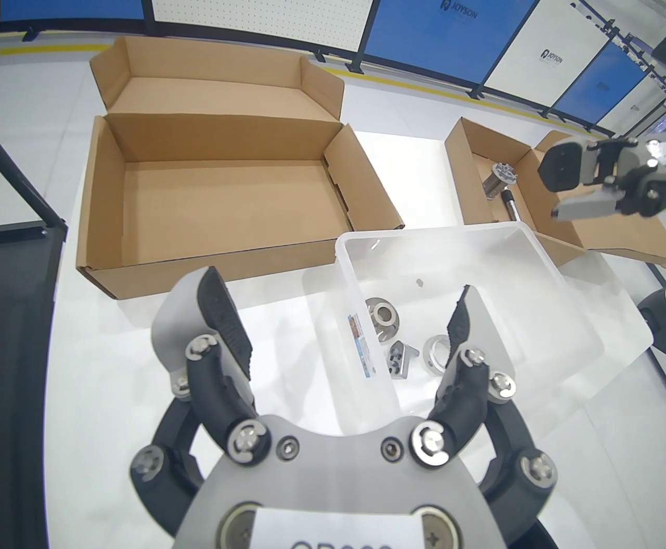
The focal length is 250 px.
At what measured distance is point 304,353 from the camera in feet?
0.90

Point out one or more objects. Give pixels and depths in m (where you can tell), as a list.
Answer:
- white desk [114, 353]: 0.230 m
- little angled bracket [400, 356]: 0.289 m
- flanged hub [382, 314]: 0.309 m
- clear plastic bin [432, 231]
- plain ring [436, 354]

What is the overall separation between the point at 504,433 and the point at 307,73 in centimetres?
57.7

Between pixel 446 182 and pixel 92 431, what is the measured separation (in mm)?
627

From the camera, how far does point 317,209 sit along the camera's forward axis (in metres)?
0.38

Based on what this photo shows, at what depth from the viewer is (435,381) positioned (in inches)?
11.96

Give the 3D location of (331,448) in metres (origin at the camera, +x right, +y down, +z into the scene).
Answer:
(0.001, 0.042, 0.059)

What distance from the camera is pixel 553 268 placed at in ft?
1.04

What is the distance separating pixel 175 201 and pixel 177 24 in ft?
5.71

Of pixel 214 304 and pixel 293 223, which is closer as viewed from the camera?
pixel 214 304

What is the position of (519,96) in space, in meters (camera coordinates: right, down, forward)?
(1.890, -1.783, 2.303)

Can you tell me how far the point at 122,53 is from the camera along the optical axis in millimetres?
340

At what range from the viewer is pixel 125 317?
0.25m

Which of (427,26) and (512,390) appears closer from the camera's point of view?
(512,390)

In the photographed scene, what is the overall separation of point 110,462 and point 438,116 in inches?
93.31

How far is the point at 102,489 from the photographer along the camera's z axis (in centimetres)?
18.1

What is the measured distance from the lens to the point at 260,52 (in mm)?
432

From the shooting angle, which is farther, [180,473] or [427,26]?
[427,26]
